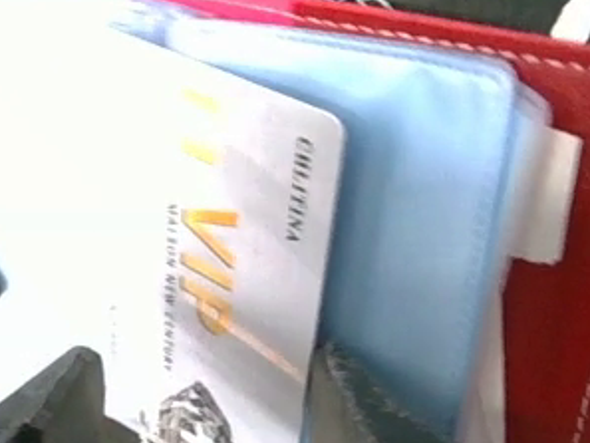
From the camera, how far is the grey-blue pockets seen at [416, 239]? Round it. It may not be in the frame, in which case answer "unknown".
Depth: 5in.

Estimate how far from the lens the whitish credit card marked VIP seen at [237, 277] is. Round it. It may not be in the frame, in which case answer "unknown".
About 6in from the camera.

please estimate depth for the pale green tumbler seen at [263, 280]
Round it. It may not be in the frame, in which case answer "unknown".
unknown

